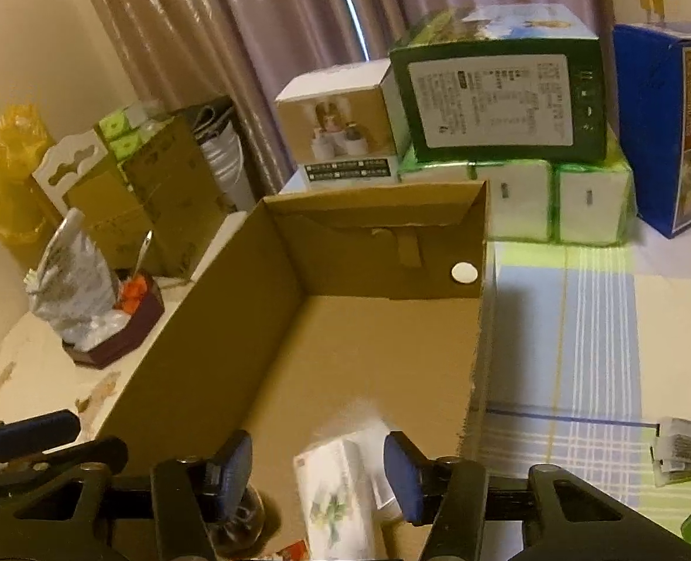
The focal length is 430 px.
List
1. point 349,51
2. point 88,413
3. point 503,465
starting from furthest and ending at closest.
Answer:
point 349,51 > point 88,413 > point 503,465

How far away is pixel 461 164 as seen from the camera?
43.4 centimetres

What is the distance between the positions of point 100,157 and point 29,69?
0.59 metres

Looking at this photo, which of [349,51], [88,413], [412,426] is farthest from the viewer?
[349,51]

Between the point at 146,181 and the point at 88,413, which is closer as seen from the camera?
the point at 88,413

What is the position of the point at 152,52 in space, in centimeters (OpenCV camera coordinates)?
(-79.0, -100.0, 156.6)

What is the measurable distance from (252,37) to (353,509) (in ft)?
5.11

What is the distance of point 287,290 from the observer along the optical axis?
454 millimetres

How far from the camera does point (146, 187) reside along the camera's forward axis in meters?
1.09

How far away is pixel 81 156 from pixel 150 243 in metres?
0.53

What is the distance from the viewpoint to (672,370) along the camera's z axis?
11.55 inches

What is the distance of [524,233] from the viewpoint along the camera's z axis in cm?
45.8

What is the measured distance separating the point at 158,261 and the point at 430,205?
1.00 m

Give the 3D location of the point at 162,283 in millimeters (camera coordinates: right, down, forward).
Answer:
(-509, -1, 1156)

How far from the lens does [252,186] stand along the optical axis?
1743mm

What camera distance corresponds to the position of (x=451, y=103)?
0.40m

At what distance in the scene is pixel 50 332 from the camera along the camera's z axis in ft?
3.92

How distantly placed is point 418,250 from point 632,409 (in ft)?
0.76

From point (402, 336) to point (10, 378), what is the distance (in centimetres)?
131.7

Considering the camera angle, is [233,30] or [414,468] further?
[233,30]

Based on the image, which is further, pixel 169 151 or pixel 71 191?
pixel 169 151

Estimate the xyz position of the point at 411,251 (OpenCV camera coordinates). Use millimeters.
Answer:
(60, -27, 398)

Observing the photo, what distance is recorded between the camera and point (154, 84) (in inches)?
65.39
